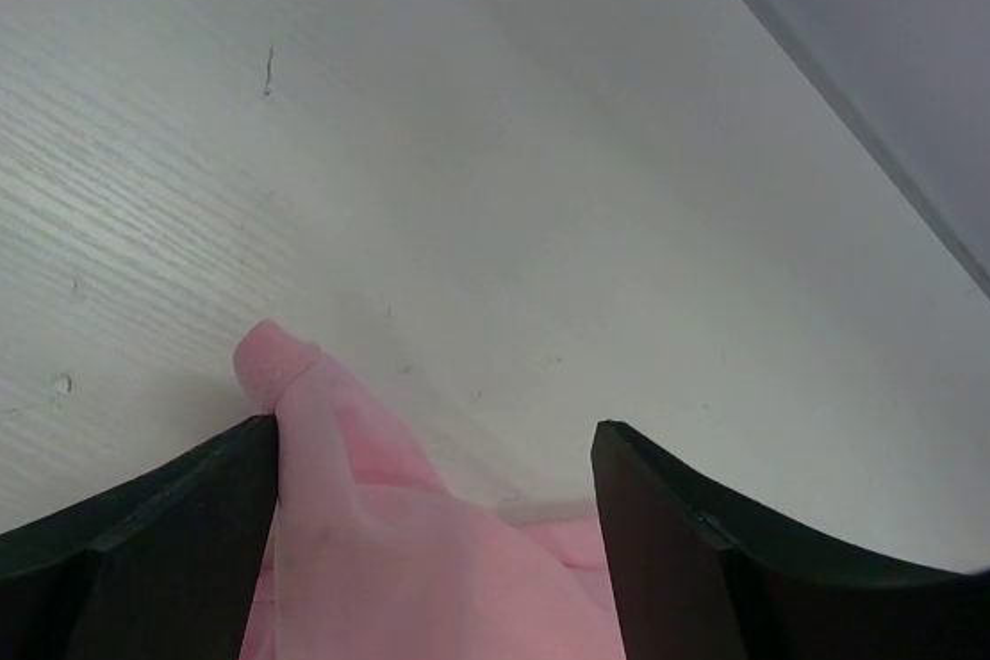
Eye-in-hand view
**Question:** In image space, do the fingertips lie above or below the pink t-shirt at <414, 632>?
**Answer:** above

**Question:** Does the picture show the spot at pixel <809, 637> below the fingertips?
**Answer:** yes

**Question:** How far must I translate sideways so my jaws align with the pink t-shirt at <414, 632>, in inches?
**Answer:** 0.5 left

